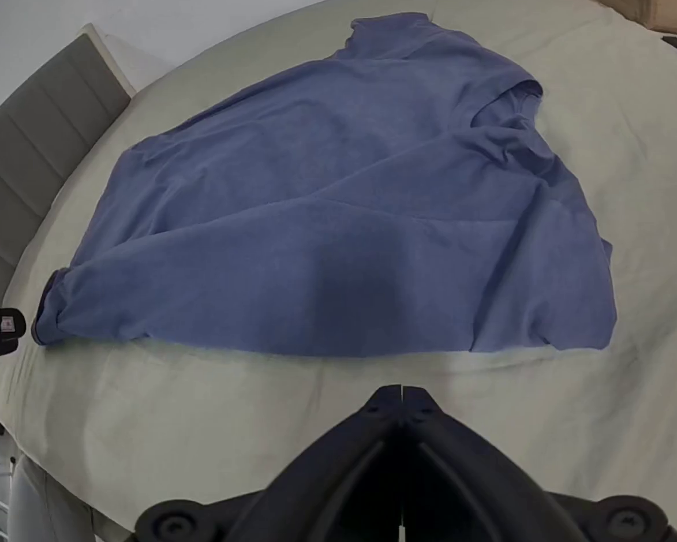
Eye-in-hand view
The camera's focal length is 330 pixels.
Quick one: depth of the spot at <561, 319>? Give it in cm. Maybe 14.3cm.
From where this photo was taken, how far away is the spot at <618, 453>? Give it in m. That's 0.102m.
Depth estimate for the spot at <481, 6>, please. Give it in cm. It's 40.6cm away.
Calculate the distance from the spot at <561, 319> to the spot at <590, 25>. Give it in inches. Estimated: 19.1in.
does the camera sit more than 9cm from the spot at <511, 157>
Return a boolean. True
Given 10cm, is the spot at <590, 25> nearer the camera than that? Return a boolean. False
